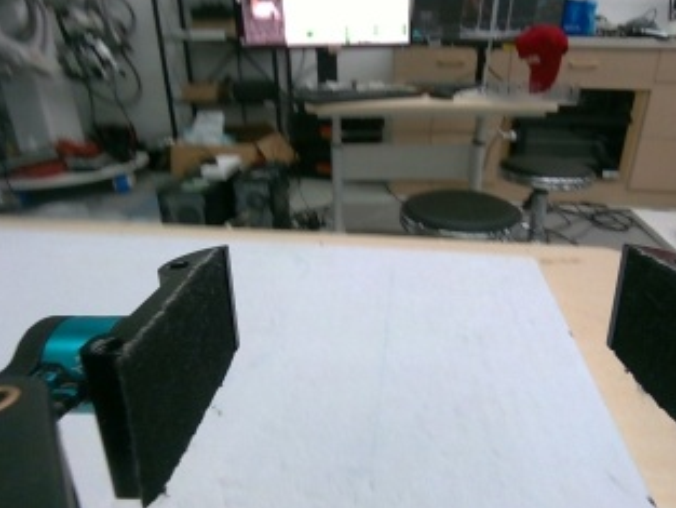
From the viewpoint of this photo, point (160, 429) is 0.07 metres away.
From the viewpoint of this photo, point (262, 208) is 1.84 metres away.
From the viewpoint of this photo, point (309, 405) is 0.25 metres away.
